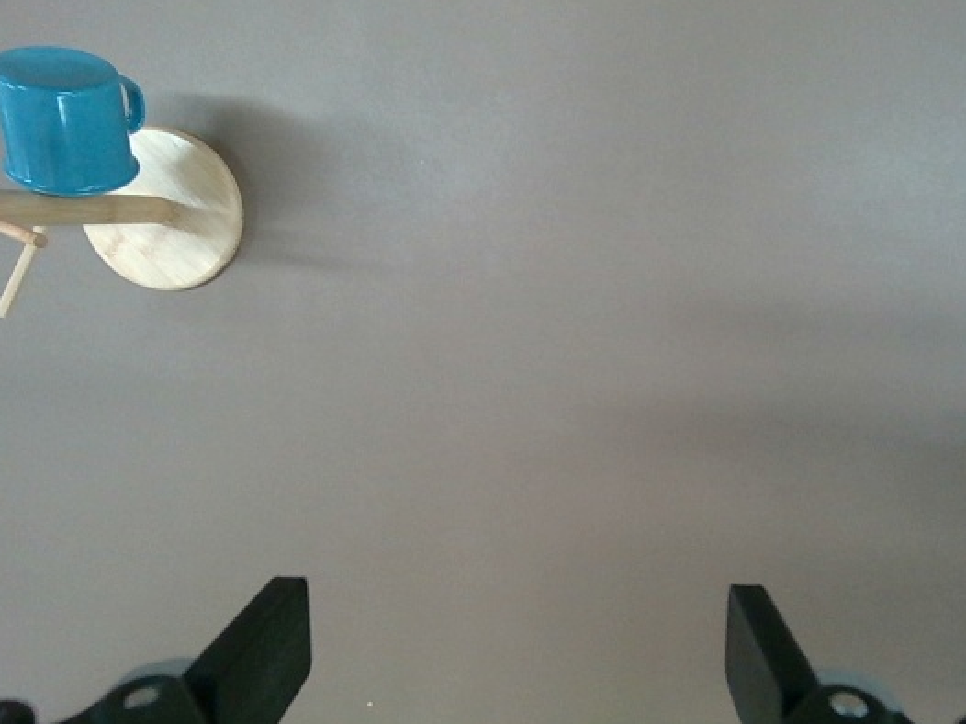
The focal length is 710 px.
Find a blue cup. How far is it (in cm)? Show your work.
Position in the image: (70, 113)
Endpoints: (69, 50), (69, 195)
Size in pixels = 195 − 50 = 145 px
Real size ≈ 8.9 cm
Distance = focal length × real size / size in pixels = 710 × 8.9 / 145 = 43.6 cm
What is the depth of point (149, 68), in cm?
56.6
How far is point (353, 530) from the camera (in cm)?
64.1
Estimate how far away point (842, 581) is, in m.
0.644
